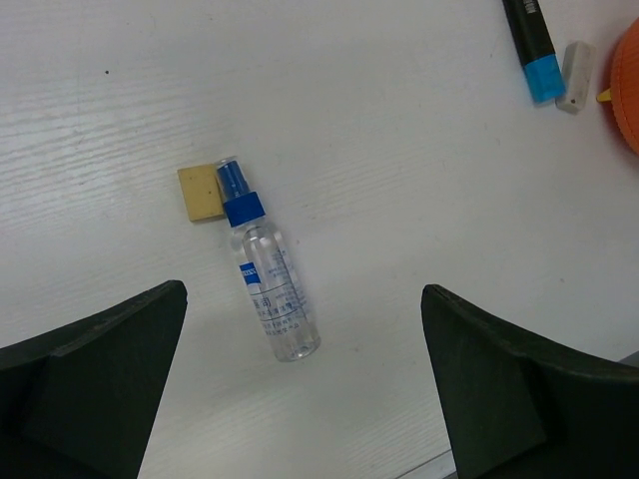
(1) What's the depth to the blue-capped highlighter, in m? Roughly is fine. Just the number.
Solution: 0.30
(2) so is the blue-capped highlighter left of the tool tip or what
Reply YES or NO.
Solution: NO
